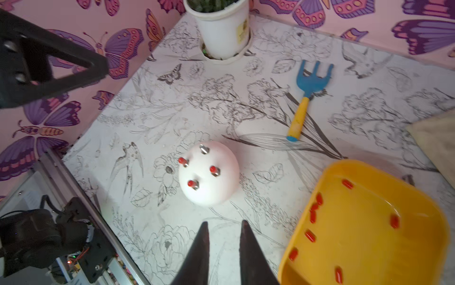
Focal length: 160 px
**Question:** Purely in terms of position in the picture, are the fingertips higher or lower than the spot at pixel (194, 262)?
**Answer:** Higher

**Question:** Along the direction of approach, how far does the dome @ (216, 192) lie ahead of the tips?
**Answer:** Around 5.4in

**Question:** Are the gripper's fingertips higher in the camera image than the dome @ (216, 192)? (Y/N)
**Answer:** N

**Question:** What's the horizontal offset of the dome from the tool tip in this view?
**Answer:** Left: 0.5in

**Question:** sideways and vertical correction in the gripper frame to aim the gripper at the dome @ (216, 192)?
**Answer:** Left: 0.5in and down: 4.1in

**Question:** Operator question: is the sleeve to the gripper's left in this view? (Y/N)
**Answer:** N

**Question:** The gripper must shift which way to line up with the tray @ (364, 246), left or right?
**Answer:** Right

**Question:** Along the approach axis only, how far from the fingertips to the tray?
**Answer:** Around 4.4in

